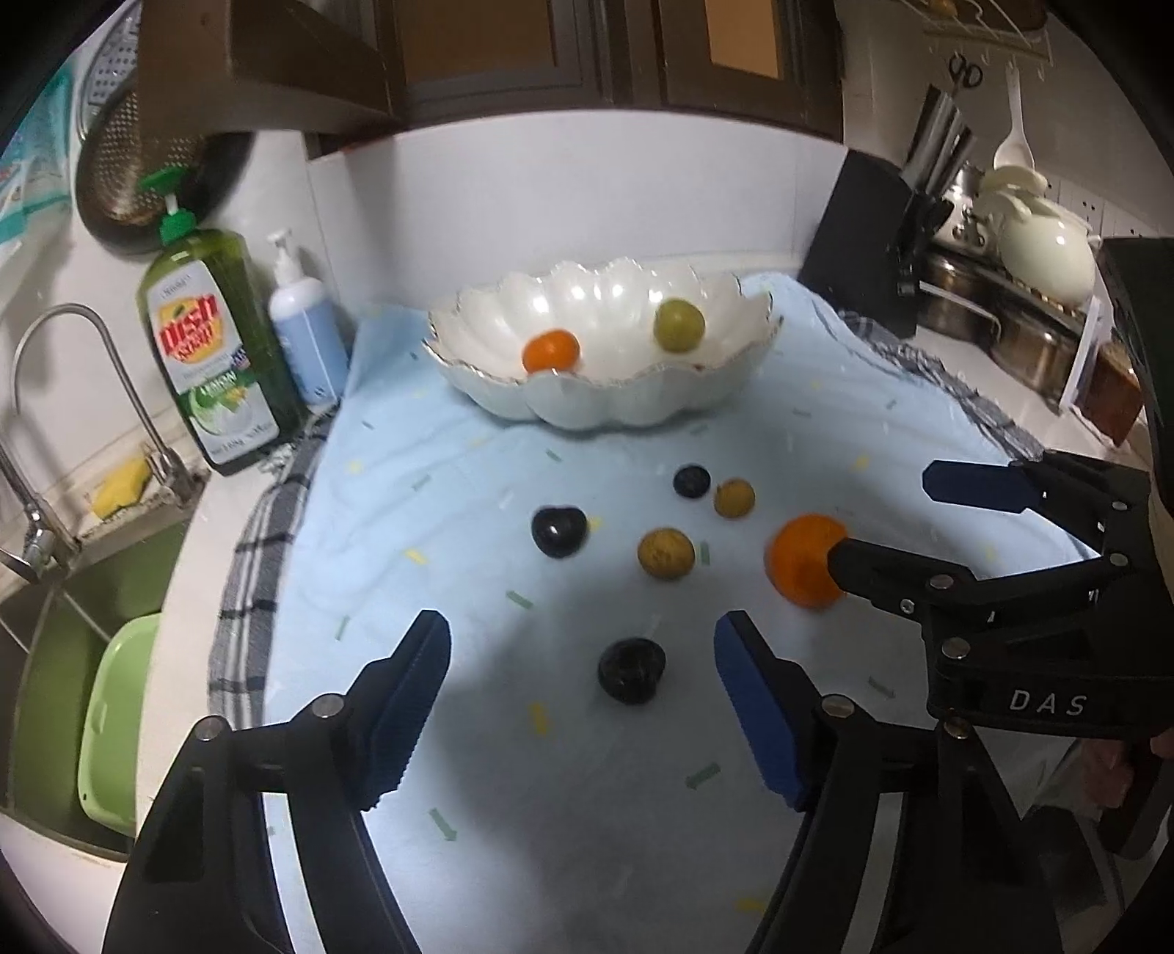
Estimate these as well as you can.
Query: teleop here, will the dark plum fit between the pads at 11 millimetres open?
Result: No.
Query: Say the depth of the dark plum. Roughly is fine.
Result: I'd say 167 millimetres.
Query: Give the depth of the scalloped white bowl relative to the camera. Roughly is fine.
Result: Its depth is about 260 millimetres.
